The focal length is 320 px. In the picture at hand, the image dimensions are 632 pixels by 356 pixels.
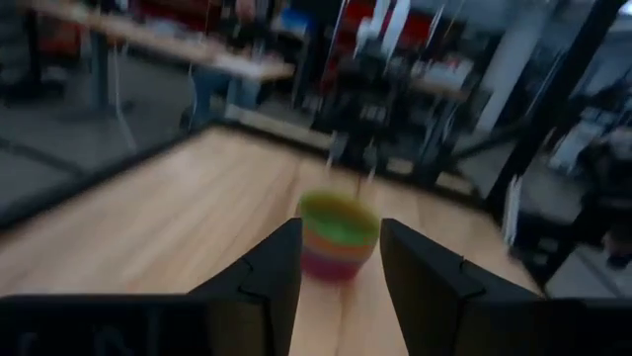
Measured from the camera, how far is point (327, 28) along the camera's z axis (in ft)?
13.32

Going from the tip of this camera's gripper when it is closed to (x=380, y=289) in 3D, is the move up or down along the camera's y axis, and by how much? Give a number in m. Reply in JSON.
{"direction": "down", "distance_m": 0.131}

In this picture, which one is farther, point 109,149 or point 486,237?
point 109,149

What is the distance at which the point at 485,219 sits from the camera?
30.43 inches

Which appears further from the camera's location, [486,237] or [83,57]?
[83,57]

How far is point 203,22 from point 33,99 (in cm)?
188.4

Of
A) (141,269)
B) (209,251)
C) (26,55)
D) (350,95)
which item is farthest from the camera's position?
(26,55)

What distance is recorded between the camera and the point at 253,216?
1.687 ft

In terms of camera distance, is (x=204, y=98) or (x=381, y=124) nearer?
(x=381, y=124)

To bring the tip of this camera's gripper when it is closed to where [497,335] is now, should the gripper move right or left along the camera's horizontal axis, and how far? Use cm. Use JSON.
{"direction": "right", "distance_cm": 1.8}

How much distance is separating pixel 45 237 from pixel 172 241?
5.22 inches

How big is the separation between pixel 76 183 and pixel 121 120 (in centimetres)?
272.2

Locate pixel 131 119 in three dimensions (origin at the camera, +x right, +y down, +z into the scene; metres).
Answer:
(-1.656, -0.549, 2.821)

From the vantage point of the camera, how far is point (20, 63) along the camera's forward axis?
8.547 feet

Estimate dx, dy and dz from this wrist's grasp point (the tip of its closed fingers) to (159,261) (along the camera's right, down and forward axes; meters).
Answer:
(-0.198, 0.076, 0.267)

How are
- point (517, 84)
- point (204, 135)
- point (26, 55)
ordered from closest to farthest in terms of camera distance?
point (204, 135), point (26, 55), point (517, 84)

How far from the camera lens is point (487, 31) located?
417.3cm

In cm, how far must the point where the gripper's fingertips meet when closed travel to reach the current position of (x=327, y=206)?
36.5

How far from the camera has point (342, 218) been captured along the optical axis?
47.7 cm

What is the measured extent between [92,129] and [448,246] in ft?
9.13

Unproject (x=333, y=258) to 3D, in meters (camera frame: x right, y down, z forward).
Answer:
(0.019, 0.096, 0.395)

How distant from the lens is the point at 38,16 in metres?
2.53

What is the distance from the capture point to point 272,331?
0.205 feet

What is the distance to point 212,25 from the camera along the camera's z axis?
368.8 cm

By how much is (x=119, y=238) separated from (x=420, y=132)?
2799 mm

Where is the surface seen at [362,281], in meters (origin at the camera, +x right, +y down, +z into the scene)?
(0.063, 0.140, 0.447)

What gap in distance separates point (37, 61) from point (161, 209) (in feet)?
10.38
